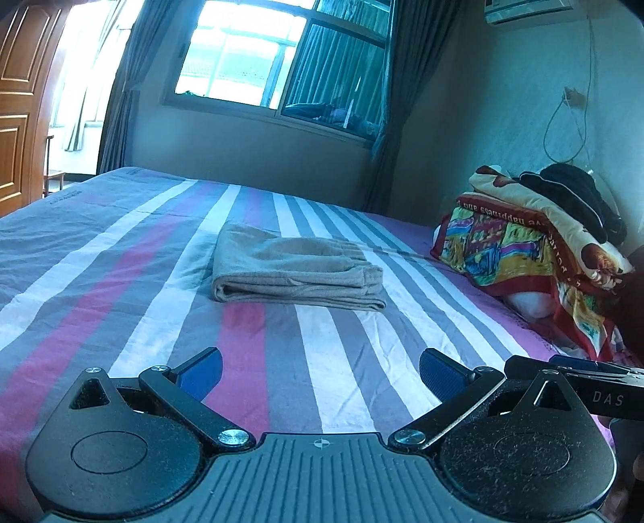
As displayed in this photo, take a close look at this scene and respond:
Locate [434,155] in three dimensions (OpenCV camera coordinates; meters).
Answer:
(0.846, -0.944, 2.080)

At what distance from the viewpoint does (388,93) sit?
1.842 meters

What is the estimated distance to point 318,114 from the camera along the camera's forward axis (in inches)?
80.02

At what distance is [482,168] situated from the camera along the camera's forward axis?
1.020 metres

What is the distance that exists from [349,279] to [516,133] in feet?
5.230

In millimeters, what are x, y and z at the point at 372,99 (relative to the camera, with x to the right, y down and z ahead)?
(380, -1404, 2049)

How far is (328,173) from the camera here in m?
2.067

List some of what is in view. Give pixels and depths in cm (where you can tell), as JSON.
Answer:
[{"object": "bed", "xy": [120, 250], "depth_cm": 46.2}, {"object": "air conditioner", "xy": [523, 10]}]

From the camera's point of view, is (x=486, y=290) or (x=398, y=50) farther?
(x=398, y=50)

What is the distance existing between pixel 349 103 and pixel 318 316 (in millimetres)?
2157

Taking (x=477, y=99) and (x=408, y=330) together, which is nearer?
(x=408, y=330)

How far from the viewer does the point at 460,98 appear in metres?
1.810

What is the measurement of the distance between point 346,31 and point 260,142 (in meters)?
1.114

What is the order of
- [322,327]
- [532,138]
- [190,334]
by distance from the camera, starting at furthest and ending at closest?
[532,138]
[322,327]
[190,334]

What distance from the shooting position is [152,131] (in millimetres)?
1563

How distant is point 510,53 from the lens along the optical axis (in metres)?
1.280

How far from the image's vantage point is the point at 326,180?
6.841ft

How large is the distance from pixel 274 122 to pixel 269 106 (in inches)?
8.30
